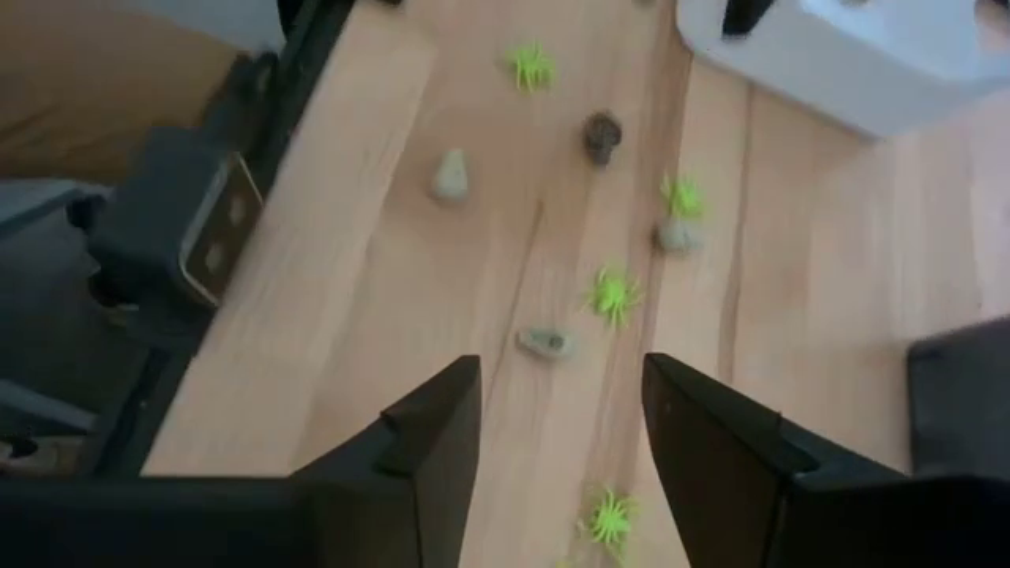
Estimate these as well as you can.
I'm curious how wide the lime-green spider at (616,297) is. 0.8 in
Find the depth of the lime-green spider at (616,297). 9.6 in
